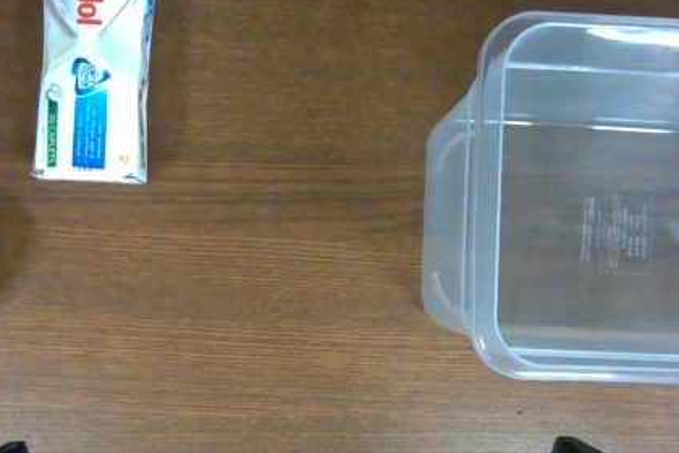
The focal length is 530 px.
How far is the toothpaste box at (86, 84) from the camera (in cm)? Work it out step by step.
Actual size ≈ 4.6 cm
Edge pixels: (43, 82), (146, 87)
Size in pixels = √((146 − 43)² + (87 − 82)²) = 103 px
Depth = focal length × actual size / size in pixels = 530 × 4.6 / 103 = 23.7 cm
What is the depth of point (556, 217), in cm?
29.3
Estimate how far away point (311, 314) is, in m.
0.283
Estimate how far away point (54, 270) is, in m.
0.272
